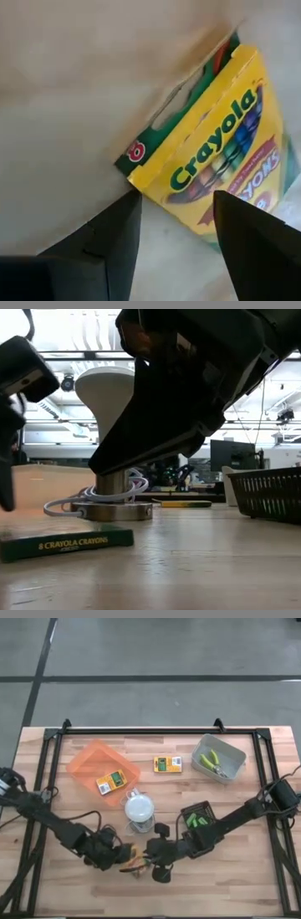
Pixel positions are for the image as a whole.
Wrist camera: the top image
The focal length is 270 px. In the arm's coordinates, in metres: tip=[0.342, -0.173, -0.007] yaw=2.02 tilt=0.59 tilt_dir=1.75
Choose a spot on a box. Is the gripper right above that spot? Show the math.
Box: at (196, 226)
Going straight down, the gripper lands at: (177, 200)
Offset right in the image ≈ 0.010 m
Offset up in the image ≈ -0.017 m
Image right, in the arm's axes = (cos(yaw), sin(yaw)) = (cos(2.02), sin(2.02)) = (-0.434, 0.901)
Image up, in the arm's axes = (-sin(yaw), cos(yaw)) = (-0.901, -0.434)
Move = offset right × image right + offset up × image up = 0.010 × (-0.434, 0.901) + (-0.017) × (-0.901, -0.434) = (0.011, 0.016) m
Target = tip + move = (0.342, -0.173) + (0.011, 0.016) = (0.353, -0.157) m
Distance to move = √(0.011² + 0.016²) = 0.019 m
Lined up (within 0.02 m)? 0.019 < 0.02, so yes
